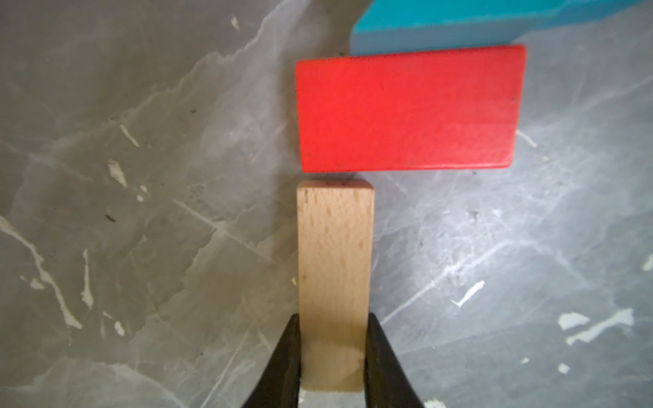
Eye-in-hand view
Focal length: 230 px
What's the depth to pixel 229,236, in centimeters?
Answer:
9.5 cm
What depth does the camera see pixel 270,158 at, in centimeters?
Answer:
8.6 cm
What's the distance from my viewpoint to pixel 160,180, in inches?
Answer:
3.7 in
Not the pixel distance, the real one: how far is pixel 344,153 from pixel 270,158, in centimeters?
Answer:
3.2 cm
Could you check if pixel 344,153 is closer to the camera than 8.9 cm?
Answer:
yes
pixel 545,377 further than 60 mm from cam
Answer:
yes
